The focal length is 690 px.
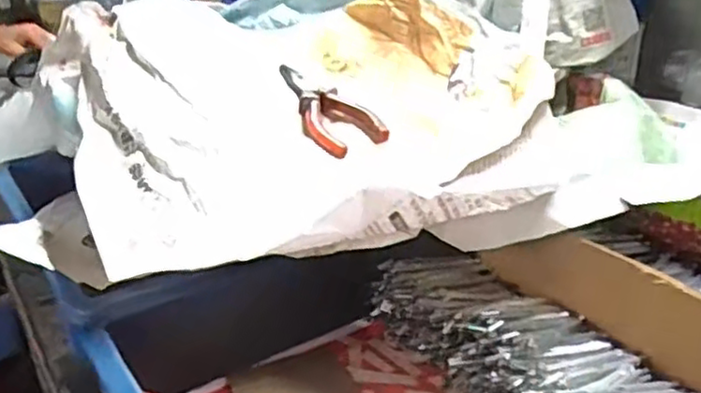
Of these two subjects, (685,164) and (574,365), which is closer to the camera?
(574,365)

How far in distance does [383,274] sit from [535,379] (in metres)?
0.143

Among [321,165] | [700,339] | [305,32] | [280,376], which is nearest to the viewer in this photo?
[700,339]

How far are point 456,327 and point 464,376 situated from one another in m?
0.031

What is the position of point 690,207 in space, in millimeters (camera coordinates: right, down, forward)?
(249, 8, 509)

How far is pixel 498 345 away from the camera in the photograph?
41.9 centimetres

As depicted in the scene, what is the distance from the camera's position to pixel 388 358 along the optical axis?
1.546 feet

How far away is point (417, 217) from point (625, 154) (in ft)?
0.578

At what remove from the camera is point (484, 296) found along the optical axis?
19.04 inches

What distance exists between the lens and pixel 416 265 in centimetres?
50.8

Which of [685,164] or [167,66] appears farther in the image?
[167,66]

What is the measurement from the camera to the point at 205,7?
26.21 inches

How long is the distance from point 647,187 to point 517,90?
0.402 feet

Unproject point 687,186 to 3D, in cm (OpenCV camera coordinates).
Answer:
(23.4, -0.7, 48.3)

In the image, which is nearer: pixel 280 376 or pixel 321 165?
pixel 280 376

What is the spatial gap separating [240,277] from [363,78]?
23.9 cm

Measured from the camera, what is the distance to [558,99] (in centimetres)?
61.9

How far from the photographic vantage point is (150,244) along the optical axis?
421 mm

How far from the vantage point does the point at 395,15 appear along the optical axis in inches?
24.68

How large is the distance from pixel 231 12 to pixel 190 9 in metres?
0.042

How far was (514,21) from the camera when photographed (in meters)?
0.582

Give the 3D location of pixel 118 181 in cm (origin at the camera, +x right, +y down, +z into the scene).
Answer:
(-15.6, -1.0, 46.7)

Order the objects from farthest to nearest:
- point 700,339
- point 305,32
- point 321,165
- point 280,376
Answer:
point 305,32
point 321,165
point 280,376
point 700,339
